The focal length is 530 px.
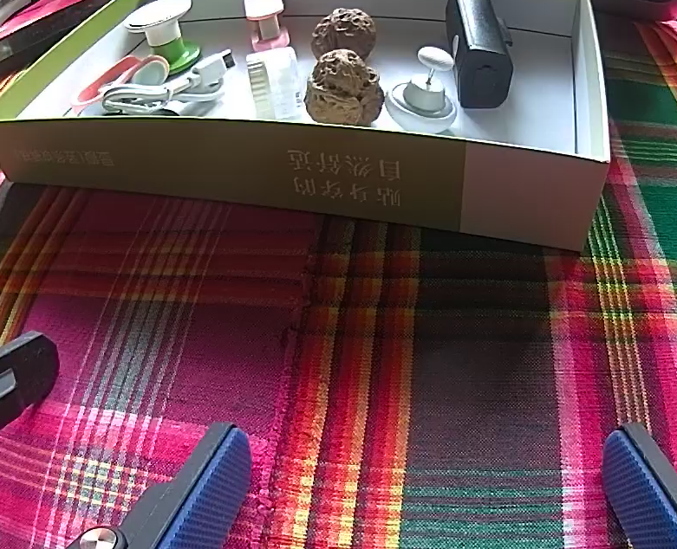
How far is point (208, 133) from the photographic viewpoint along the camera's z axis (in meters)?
0.153

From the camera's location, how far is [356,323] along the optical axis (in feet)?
0.466

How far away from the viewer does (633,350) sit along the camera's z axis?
0.408 feet

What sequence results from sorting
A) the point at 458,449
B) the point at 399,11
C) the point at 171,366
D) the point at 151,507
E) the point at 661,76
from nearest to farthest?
the point at 151,507 < the point at 458,449 < the point at 171,366 < the point at 661,76 < the point at 399,11

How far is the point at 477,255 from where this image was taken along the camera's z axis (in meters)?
0.151

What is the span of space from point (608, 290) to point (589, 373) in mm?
28

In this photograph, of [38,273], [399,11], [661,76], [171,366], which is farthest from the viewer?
[399,11]

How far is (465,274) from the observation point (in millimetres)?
148

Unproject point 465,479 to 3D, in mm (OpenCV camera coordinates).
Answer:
(28, 46, 112)

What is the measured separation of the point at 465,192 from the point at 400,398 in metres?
0.058

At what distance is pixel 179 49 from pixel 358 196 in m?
0.153

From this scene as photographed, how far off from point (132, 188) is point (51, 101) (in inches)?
3.60

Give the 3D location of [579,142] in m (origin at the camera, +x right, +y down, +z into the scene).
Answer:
(0.083, -0.047, 0.169)

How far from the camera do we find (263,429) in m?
0.127

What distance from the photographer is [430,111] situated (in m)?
0.177

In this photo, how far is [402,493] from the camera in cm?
11.2

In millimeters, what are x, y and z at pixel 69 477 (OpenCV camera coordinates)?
(-74, 53, 124)

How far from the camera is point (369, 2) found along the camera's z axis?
0.814 feet

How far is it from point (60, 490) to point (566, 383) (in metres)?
0.136

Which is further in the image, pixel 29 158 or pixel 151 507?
pixel 29 158

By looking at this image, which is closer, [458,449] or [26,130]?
[458,449]

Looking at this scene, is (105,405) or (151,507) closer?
(151,507)

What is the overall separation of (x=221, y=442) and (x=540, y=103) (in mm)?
171
